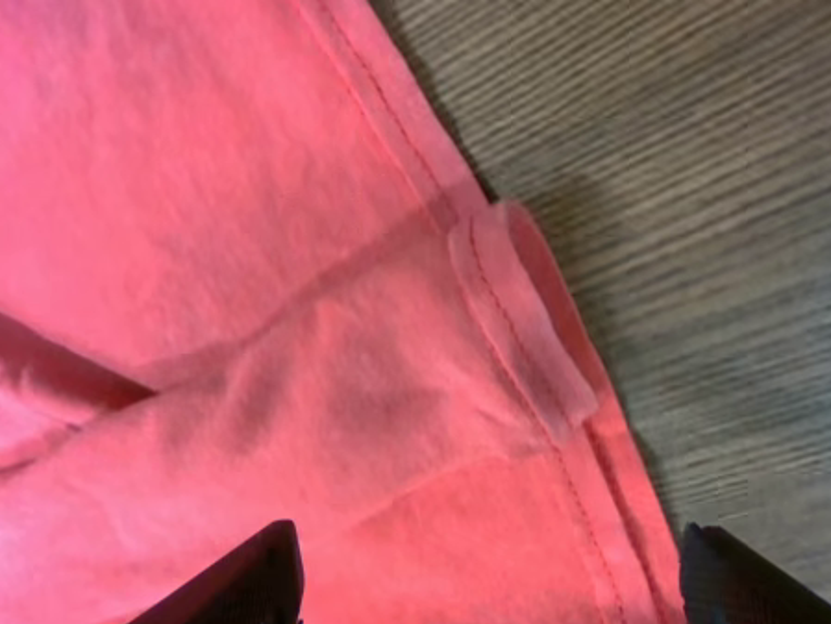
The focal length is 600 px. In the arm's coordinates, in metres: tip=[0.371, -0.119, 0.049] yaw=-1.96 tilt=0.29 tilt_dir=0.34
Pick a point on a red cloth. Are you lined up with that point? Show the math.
Red cloth: at (254, 334)
Where the gripper would land: (547, 434)
Offset right in the picture ≈ -0.083 m
Offset up in the picture ≈ 0.018 m
Picture right, in the arm's axes = (cos(yaw), sin(yaw)) = (cos(-1.96), sin(-1.96)) = (-0.379, -0.925)
Picture up, in the arm's axes = (-sin(yaw), cos(yaw)) = (0.925, -0.379)
Move = offset right × picture right + offset up × picture up = -0.083 × (-0.379, -0.925) + 0.018 × (0.925, -0.379) = (0.048, 0.070) m
Goal = tip + move = (0.371, -0.119) + (0.048, 0.070) = (0.419, -0.049) m
Length of the move = √(0.048² + 0.070²) = 0.085 m
Lined up (within 0.02 m)? 0.085 ≥ 0.02, so no
